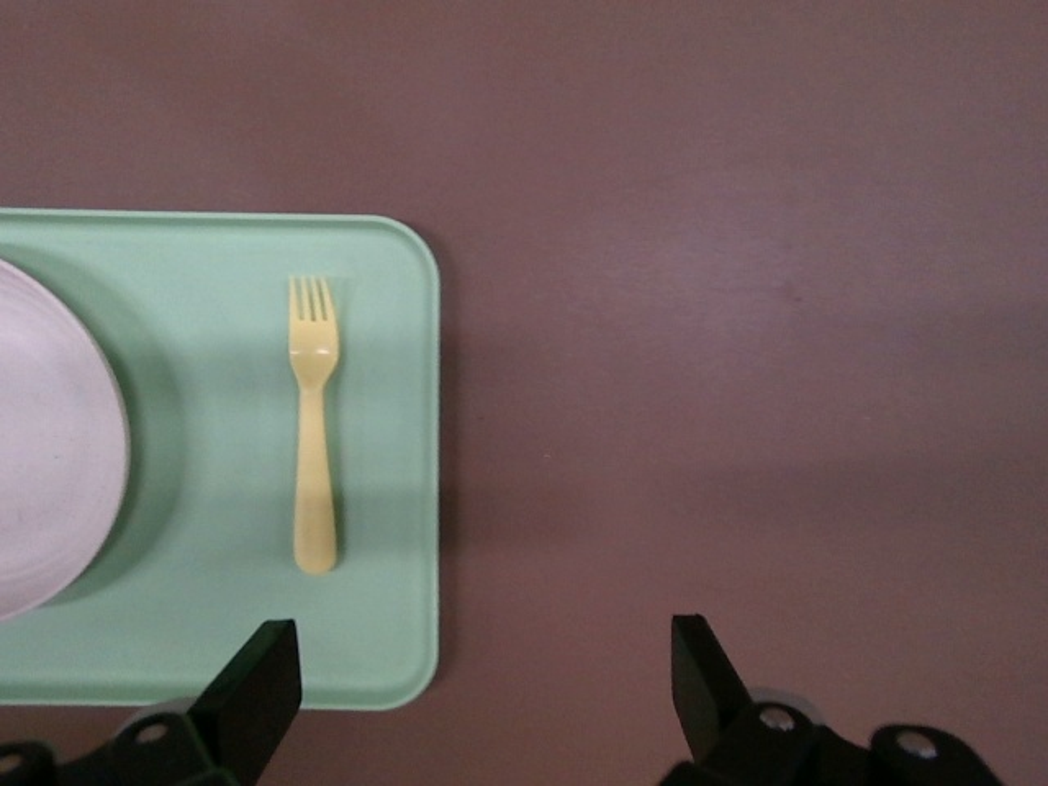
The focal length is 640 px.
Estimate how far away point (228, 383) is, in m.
0.33
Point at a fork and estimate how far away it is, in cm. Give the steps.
Pixel: (311, 310)
Opposite edges: (313, 277), (313, 573)
Span in the image = 573 − 277 = 296 px
Physical span ≈ 15.9 cm
Distance from the camera = focal length × physical span / span in the image = 640 × 15.9 / 296 = 34.4 cm
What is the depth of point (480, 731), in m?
0.36
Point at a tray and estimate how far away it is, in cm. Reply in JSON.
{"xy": [180, 293], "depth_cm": 32.8}
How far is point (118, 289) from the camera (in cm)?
32.7
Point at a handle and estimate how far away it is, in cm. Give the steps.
Pixel: (315, 508)
Opposite edges: (314, 390), (314, 573)
Span in the image = 573 − 390 = 183 px
Physical span ≈ 10.0 cm
Distance from the camera = focal length × physical span / span in the image = 640 × 10.0 / 183 = 35.0 cm
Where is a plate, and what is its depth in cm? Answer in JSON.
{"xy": [63, 424], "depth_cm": 32.9}
